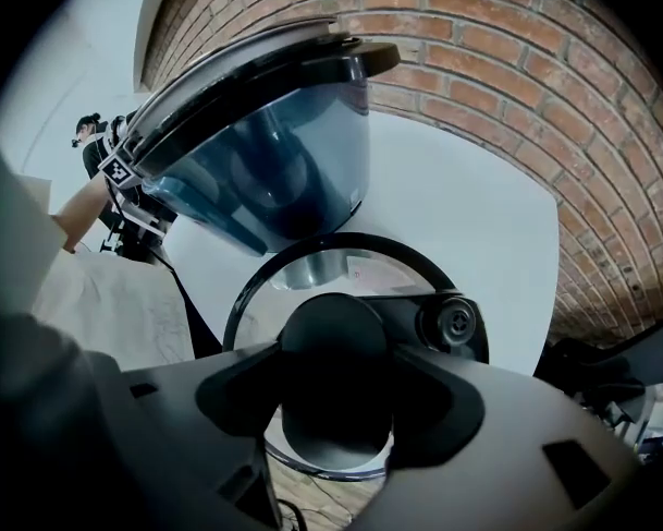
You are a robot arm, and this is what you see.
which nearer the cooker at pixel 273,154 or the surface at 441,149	cooker at pixel 273,154
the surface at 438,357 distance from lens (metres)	0.072
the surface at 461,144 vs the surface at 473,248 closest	surface at 473,248
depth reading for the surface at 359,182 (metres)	0.191
